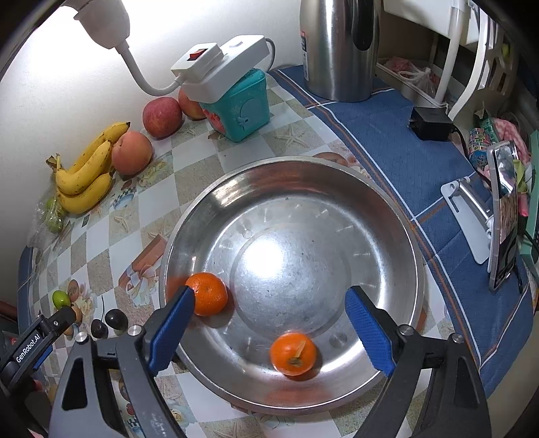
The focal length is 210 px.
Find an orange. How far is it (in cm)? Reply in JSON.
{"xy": [210, 291], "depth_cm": 16.3}
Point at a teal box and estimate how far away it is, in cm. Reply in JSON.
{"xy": [242, 110], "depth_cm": 22.2}
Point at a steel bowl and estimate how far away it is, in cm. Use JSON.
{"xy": [289, 231], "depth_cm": 20.4}
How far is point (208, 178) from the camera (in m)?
0.25
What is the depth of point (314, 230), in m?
0.20
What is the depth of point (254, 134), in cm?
26.7
